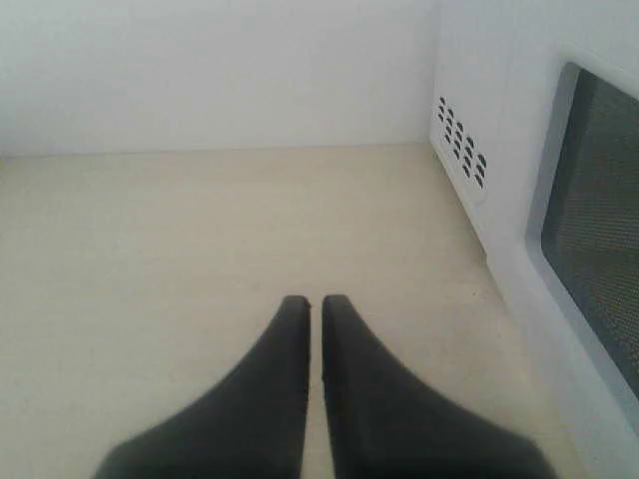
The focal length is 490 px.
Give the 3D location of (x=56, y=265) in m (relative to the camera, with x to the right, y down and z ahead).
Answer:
(-0.236, 0.044, 0.448)

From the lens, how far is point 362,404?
6.6 cm

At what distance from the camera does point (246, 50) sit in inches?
23.67

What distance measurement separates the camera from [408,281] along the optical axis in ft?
1.386

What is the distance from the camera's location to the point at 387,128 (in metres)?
0.657

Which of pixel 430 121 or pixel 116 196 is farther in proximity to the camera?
pixel 430 121

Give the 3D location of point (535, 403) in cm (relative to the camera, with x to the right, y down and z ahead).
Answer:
(13.9, 11.9, 31.7)

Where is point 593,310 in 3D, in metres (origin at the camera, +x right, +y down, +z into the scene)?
(0.150, 0.051, 0.269)

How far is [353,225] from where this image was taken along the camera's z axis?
50.3 cm

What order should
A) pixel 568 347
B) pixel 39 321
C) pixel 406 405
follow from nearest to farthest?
pixel 406 405
pixel 568 347
pixel 39 321

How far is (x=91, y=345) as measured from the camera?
0.364 metres

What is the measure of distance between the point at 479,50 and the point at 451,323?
0.234m

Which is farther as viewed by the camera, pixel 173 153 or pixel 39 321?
pixel 173 153

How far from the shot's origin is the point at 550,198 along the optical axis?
31.5cm

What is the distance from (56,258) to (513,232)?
0.396 metres

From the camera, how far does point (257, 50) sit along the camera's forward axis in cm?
60.1

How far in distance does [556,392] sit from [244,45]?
493 mm

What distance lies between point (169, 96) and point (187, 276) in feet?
0.980

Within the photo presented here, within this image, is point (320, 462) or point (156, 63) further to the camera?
point (156, 63)

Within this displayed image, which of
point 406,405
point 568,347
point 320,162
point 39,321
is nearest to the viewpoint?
point 406,405

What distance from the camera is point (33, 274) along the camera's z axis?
43.6 cm

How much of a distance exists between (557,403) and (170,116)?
547 millimetres

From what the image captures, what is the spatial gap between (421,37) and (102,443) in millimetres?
523
